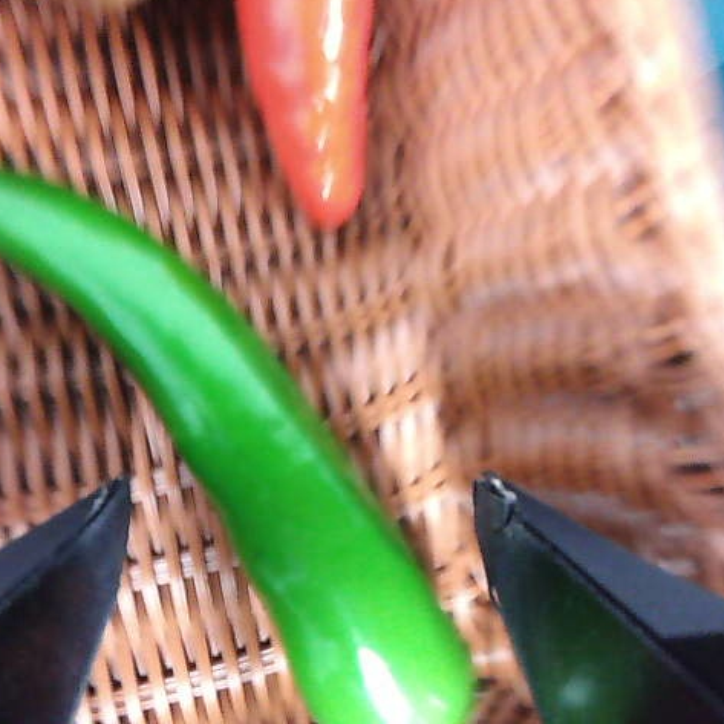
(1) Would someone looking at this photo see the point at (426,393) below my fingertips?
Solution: No.
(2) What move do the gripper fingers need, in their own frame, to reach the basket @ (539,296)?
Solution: The basket @ (539,296) is 4 cm right, 4 cm up and 2 cm forward.
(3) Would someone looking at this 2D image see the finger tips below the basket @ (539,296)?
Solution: Yes.
